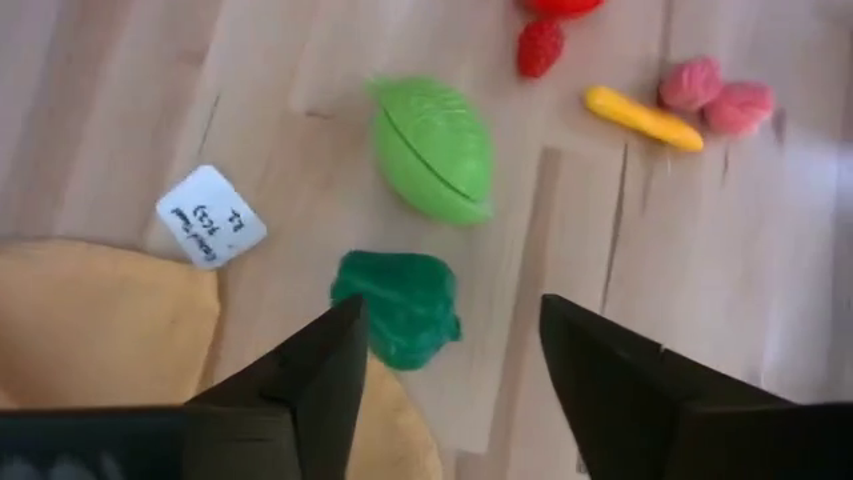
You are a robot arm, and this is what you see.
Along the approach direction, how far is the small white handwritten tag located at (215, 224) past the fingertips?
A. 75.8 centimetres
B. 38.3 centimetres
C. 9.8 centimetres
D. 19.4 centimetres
C. 9.8 centimetres
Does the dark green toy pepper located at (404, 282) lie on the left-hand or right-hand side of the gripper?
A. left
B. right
A. left
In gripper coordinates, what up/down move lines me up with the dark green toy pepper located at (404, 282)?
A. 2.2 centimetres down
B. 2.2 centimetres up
A. 2.2 centimetres down
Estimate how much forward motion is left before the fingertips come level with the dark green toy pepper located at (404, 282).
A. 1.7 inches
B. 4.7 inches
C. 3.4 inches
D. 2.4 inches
D. 2.4 inches
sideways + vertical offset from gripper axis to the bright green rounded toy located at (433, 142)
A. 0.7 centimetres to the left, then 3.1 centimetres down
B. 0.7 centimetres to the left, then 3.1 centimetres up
B. 0.7 centimetres to the left, then 3.1 centimetres up
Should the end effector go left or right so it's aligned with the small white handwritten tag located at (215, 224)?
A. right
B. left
B. left
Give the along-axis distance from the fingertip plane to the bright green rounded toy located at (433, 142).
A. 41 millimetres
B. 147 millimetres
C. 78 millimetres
C. 78 millimetres
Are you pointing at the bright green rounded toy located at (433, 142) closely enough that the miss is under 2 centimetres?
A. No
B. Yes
A. No
